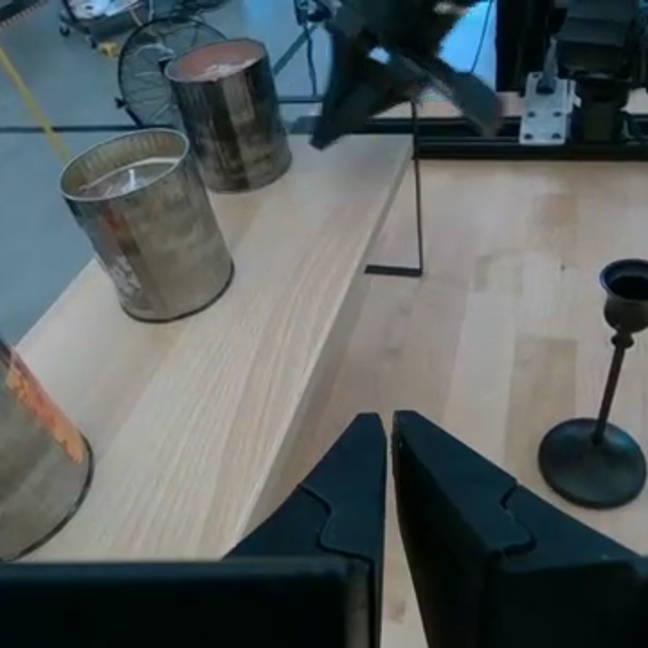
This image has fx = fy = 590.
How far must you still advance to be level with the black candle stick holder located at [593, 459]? 24.1 centimeters
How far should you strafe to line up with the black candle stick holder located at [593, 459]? right by 16.8 centimeters
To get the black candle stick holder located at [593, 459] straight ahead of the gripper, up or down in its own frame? down
